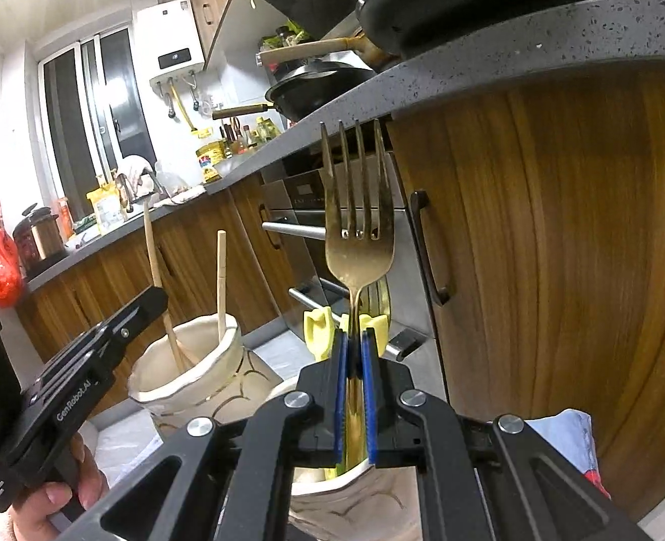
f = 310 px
does the point at (258, 97) sit further than 280 centimetres away from the lens no
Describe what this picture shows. In a kitchen with wood-grain cabinets and a grey counter, a black gripper holds a gold-coloured fork above a light-coloured container, with another container holding wooden sticks beside it.
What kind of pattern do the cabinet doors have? Brown wood grain
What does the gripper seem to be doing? It seems to be putting a fork into a container or taking it out.
Hey, which is nearer the camera, the point at (431, 359) or the point at (528, 320)? the point at (528, 320)
Along the viewing direction, how far away is the fork seen at (359, 258)? 13.4 centimetres
